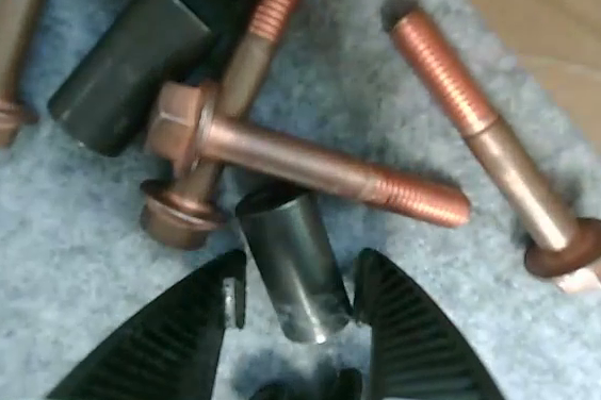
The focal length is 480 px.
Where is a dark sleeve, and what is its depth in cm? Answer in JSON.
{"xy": [296, 262], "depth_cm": 10.7}
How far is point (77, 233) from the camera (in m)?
0.118
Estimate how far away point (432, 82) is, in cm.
10.6
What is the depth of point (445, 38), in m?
0.105
